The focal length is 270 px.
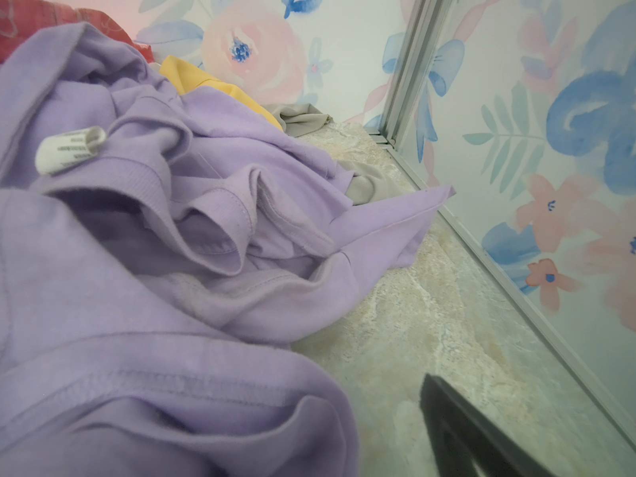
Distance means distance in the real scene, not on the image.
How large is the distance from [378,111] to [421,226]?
296mm

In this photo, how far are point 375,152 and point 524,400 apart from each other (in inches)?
11.78

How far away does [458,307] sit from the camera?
22.7 cm

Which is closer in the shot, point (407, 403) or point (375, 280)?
point (407, 403)

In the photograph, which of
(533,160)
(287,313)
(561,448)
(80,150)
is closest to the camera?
(80,150)

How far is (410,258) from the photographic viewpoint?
0.247 metres

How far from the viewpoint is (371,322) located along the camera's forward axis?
20.5 centimetres

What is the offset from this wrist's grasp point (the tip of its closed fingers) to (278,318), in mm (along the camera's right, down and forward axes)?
(-11, -14, 33)

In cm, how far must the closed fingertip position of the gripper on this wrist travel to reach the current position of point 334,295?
7.4

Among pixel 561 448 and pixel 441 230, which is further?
pixel 441 230

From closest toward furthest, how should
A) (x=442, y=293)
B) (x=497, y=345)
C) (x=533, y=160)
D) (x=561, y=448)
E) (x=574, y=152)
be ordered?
(x=561, y=448) → (x=497, y=345) → (x=442, y=293) → (x=574, y=152) → (x=533, y=160)

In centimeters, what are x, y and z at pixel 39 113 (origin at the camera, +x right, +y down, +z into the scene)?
(-13.4, -5.7, 11.7)

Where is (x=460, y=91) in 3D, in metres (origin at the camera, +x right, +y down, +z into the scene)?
(0.184, -0.181, 0.365)

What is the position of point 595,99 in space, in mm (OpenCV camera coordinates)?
(230, -109, 242)

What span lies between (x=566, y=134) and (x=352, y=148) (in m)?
0.219

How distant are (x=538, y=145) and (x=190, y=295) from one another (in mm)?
343

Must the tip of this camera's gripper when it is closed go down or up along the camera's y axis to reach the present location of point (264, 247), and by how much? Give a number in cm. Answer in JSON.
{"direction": "up", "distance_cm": 4.5}

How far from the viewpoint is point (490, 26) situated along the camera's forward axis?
31.9 centimetres

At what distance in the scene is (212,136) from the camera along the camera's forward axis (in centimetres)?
20.1

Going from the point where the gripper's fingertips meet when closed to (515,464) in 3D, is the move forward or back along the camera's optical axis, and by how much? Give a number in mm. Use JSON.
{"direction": "back", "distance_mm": 28}

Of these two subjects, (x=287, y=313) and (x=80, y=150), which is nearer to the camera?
(x=80, y=150)

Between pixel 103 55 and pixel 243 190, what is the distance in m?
0.142

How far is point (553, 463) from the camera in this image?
0.164 metres

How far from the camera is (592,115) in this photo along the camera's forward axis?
24.4 centimetres

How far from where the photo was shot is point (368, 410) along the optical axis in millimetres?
165

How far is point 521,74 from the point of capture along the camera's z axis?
0.294 meters

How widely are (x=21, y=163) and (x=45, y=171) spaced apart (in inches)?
1.57
